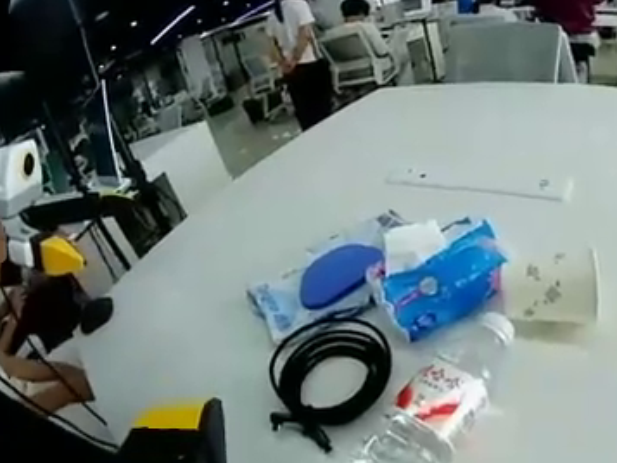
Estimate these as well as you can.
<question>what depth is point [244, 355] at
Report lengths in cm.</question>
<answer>41.3</answer>
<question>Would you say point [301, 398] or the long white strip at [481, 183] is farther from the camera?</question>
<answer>long white strip at [481, 183]</answer>
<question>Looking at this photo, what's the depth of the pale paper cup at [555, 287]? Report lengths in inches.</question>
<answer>9.6</answer>
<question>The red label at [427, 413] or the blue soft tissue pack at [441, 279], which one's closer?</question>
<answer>red label</answer>
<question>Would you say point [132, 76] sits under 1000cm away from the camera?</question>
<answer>yes</answer>
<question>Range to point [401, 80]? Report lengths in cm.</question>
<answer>336.2</answer>
